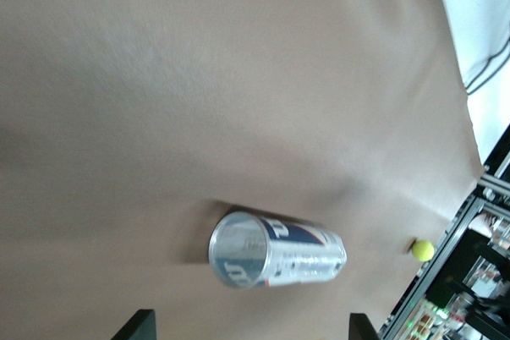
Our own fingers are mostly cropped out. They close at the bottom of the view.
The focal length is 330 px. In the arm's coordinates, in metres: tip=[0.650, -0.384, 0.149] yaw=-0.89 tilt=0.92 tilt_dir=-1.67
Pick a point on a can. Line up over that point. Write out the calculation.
Can: at (296, 253)
Spot straight below the gripper: (120, 195)
Offset right in the picture ≈ 0.133 m
Offset up in the picture ≈ -0.115 m
Picture right, in the arm's axes = (cos(yaw), sin(yaw)) = (cos(-0.89), sin(-0.89)) = (0.629, -0.777)
Picture up, in the arm's axes = (-sin(yaw), cos(yaw)) = (0.777, 0.629)
Move = offset right * picture right + offset up * picture up = 0.133 * (0.629, -0.777) + (-0.115) * (0.777, 0.629) = (-0.006, -0.176) m
New position = tip + move = (0.650, -0.384) + (-0.006, -0.176) = (0.644, -0.560) m
Distance to move = sqrt((-0.006)^2 + (-0.176)^2) = 0.176 m
Lined up before the move (within 0.02 m)? 0.176 >= 0.02, so no
